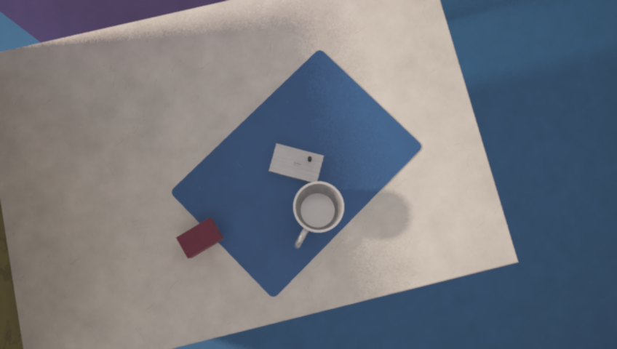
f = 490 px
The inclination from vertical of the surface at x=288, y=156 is 90°.
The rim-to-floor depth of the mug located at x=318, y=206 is 0.083 metres.
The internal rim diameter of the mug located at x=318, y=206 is 0.075 metres.
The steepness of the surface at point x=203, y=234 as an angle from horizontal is 0°.
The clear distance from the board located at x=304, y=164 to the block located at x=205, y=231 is 0.131 metres.
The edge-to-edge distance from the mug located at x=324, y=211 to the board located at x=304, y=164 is 0.010 metres.
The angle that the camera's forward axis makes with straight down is 8°.
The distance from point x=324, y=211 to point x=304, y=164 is 0.091 metres.
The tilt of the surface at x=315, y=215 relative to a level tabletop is 0°.
